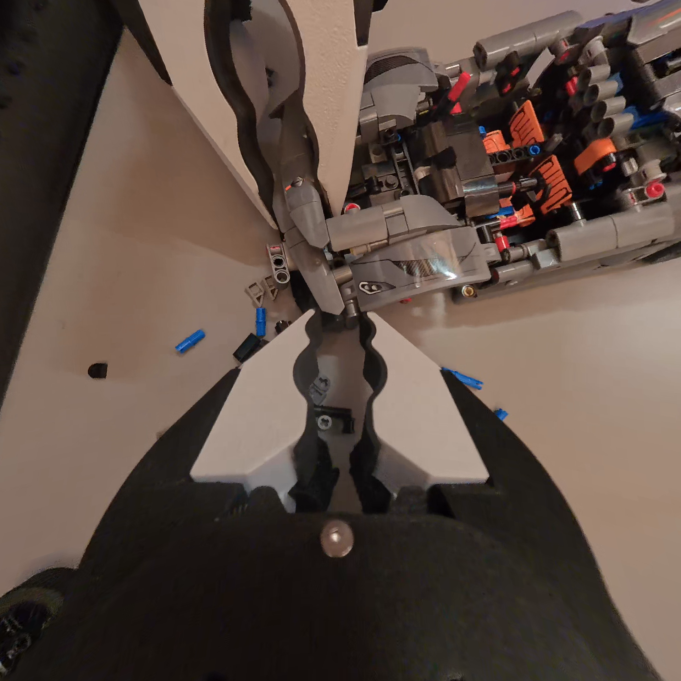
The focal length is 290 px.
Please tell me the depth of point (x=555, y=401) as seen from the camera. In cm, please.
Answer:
16.0
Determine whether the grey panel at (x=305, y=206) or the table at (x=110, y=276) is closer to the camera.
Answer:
grey panel
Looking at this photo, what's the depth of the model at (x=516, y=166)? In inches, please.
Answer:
5.6
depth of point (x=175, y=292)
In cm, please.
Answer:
16.2
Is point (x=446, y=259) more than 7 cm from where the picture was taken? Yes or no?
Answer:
yes
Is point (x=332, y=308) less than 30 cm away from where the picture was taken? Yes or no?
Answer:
yes
